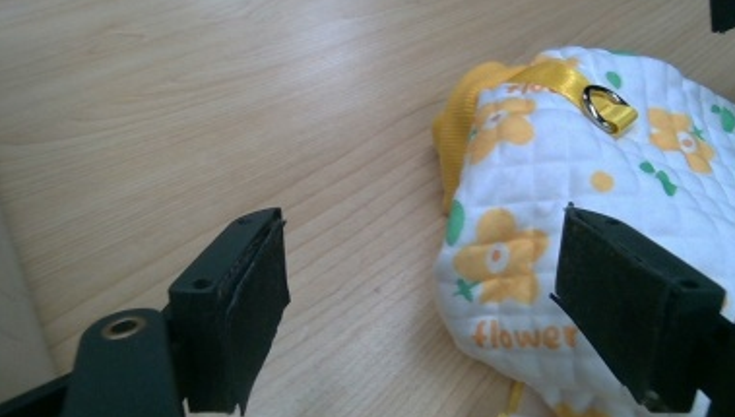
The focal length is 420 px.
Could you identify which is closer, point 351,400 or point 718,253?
point 718,253

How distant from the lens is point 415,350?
15.9 cm

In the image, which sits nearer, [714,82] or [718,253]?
[718,253]

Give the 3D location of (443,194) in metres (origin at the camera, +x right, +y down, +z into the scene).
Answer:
(0.036, -0.007, 0.201)

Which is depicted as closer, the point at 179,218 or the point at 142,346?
the point at 142,346

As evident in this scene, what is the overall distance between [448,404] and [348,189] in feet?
0.336

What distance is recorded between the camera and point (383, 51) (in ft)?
0.866

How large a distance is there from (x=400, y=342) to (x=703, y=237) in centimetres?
10.4

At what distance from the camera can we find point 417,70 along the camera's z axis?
255 millimetres

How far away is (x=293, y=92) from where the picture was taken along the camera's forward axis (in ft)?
0.783

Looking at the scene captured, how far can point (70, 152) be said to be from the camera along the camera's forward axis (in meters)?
0.206

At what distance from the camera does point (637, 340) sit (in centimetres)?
7.1

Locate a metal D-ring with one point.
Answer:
[607, 105]

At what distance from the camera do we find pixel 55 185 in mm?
195

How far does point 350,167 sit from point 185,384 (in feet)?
0.488

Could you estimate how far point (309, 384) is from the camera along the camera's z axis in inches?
5.92

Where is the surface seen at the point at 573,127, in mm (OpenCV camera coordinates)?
(67, -27, 136)

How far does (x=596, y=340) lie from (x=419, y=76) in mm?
200
